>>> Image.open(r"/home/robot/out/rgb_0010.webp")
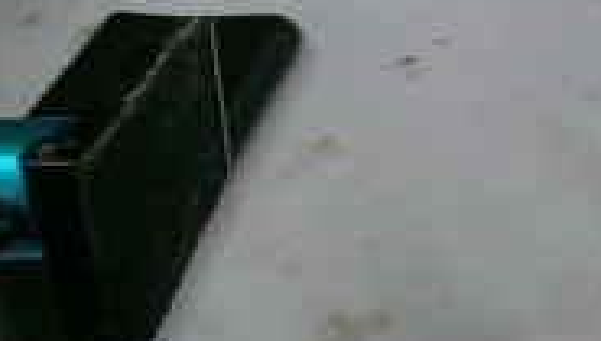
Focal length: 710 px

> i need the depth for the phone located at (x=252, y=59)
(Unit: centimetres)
28.1
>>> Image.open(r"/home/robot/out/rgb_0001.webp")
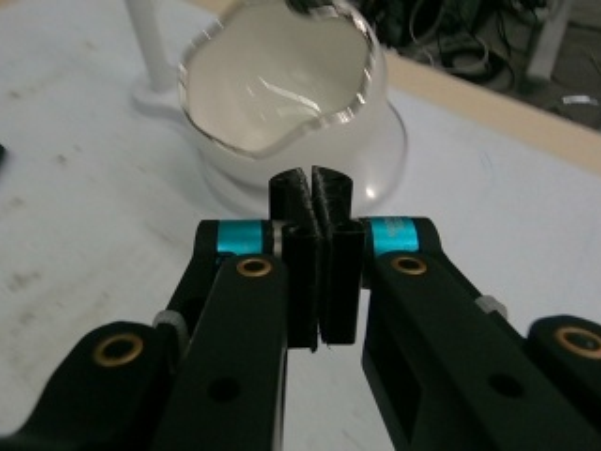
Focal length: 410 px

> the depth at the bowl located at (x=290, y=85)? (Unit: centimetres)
31.1
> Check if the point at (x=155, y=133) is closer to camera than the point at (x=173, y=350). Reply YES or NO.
NO
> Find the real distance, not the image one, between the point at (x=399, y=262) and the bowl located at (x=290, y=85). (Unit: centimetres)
26.0
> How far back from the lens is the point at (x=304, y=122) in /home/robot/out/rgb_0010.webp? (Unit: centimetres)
27.8
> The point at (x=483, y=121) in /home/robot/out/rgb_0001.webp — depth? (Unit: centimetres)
37.1
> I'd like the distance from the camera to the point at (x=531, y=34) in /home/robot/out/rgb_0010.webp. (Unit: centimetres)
27.3
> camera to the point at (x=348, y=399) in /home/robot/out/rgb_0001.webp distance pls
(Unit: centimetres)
22.4
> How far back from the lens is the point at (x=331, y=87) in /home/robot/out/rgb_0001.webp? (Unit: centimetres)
29.7
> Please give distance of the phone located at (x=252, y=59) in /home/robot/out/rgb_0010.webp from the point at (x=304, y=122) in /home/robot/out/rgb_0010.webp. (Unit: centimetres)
3.2
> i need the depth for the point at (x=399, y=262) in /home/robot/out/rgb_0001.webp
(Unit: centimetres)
7.8
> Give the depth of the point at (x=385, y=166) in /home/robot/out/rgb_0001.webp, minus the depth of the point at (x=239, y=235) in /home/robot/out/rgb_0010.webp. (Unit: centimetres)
5.8
